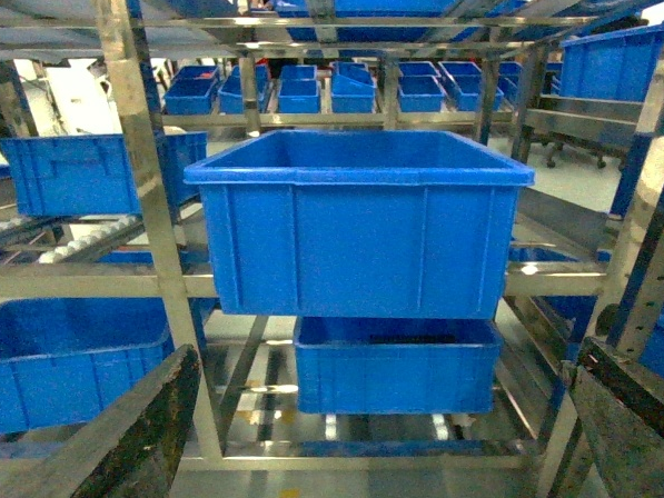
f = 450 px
range to the spot at pixel x=47, y=422 - 0.920 m
blue crates in view - Yes
